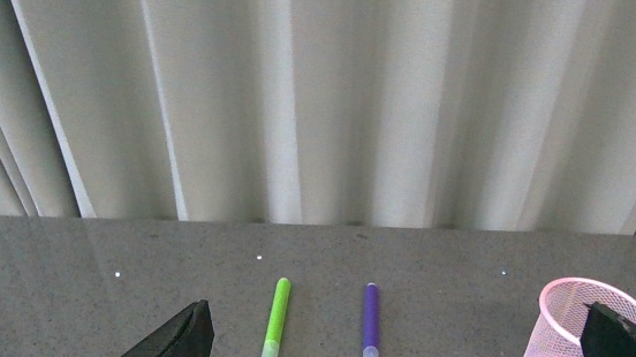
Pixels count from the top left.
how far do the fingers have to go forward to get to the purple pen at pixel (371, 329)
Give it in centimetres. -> 27.8 centimetres
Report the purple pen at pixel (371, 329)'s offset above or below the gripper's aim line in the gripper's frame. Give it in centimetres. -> down: 26.2 centimetres
